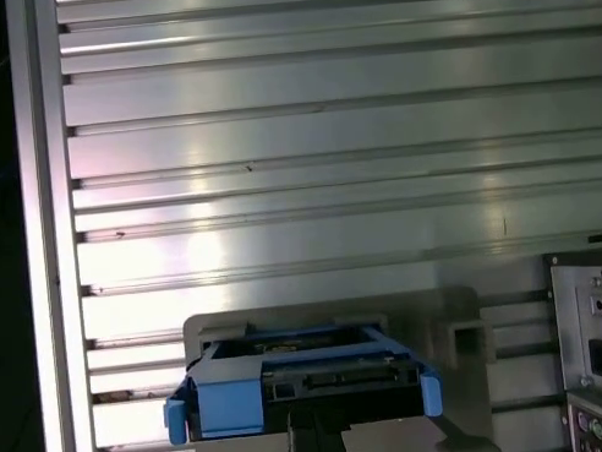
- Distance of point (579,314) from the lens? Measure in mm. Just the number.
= 354
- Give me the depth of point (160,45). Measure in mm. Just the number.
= 369
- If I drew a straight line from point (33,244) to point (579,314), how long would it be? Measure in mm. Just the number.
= 403
